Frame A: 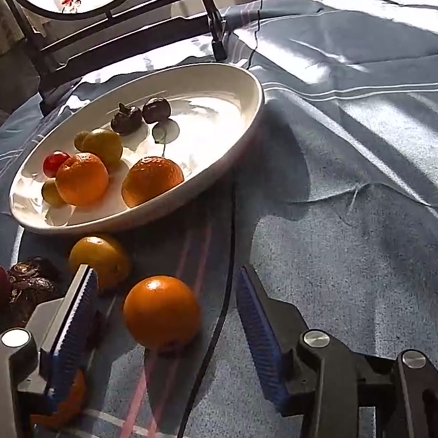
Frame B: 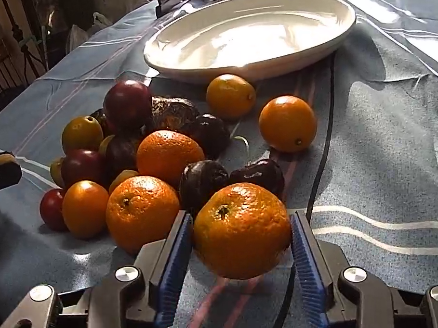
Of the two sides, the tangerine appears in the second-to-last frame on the left.
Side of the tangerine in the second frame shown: right.
